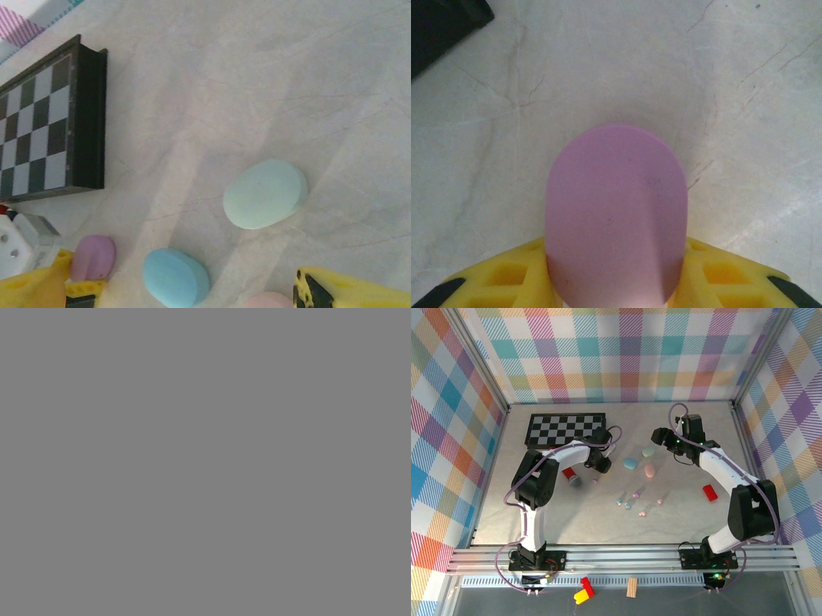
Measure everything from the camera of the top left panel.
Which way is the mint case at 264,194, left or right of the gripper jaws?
right

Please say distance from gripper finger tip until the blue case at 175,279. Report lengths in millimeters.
Around 167mm to the blue case at 175,279.

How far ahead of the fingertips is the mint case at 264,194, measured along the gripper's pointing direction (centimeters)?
11.8cm or so.

